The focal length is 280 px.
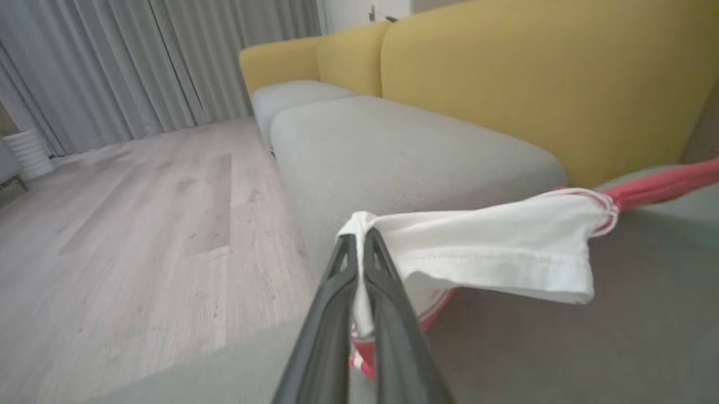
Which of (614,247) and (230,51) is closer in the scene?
(614,247)

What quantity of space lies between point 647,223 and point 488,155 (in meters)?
0.310

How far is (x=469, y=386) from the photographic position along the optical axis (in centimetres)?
19.0

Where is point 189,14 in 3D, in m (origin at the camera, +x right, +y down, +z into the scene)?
(-1.617, -1.901, 2.514)

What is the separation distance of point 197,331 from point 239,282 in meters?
0.177

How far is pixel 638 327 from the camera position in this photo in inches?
8.01

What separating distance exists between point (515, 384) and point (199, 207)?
1423 millimetres

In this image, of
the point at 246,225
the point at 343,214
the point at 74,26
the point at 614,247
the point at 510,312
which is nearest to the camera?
the point at 510,312

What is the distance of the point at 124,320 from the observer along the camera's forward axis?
76.2 cm

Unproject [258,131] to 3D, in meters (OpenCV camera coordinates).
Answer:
(-0.882, -0.724, 2.388)

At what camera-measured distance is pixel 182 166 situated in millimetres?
1846

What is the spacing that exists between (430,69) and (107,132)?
3.281m

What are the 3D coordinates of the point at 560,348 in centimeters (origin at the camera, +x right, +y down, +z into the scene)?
(15.2, 10.2, 20.2)

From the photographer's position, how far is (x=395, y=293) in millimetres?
74

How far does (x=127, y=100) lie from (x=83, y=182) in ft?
4.164

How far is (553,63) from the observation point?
600 mm

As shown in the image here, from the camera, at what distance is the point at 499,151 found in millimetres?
596

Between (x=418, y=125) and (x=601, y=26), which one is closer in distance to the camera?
(x=601, y=26)

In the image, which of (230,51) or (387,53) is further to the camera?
(230,51)

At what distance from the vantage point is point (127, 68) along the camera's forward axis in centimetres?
251.4

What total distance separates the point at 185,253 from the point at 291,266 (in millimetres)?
443

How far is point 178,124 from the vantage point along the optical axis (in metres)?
2.888

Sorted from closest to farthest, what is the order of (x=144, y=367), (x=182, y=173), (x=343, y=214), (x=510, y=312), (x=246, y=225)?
(x=510, y=312)
(x=343, y=214)
(x=144, y=367)
(x=246, y=225)
(x=182, y=173)
